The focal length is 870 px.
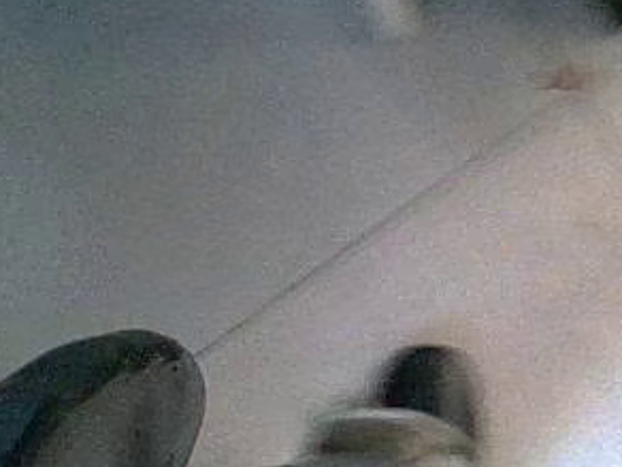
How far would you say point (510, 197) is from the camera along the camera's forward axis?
60.4 cm

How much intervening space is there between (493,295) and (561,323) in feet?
0.17

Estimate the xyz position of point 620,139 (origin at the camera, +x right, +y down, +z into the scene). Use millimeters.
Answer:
(218, -66, 593)

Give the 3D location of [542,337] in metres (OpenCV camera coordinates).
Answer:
(0.161, 0.072, 0.586)

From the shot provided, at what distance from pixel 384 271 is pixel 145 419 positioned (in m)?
0.53

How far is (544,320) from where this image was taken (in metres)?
0.59

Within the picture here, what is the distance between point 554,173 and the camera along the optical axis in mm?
599

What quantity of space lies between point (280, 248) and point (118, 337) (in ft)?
1.78

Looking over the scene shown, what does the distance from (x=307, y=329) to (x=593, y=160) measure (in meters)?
0.23

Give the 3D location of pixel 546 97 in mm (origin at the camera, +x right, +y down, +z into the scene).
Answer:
(168, -97, 606)

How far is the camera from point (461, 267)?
605 mm

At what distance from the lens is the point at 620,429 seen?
56.4 cm

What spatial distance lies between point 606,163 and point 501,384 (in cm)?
17.2

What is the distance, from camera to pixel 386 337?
1.997 ft

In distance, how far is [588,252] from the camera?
588 millimetres

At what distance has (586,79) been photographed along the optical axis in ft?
1.97

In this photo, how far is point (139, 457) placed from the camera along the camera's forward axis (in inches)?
3.62
